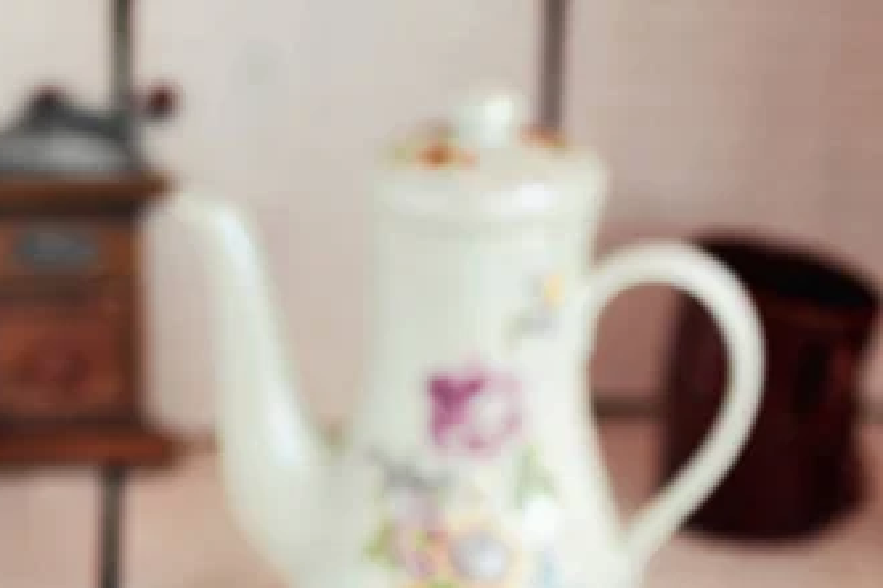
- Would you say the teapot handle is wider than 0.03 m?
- Yes
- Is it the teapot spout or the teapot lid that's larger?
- The teapot spout
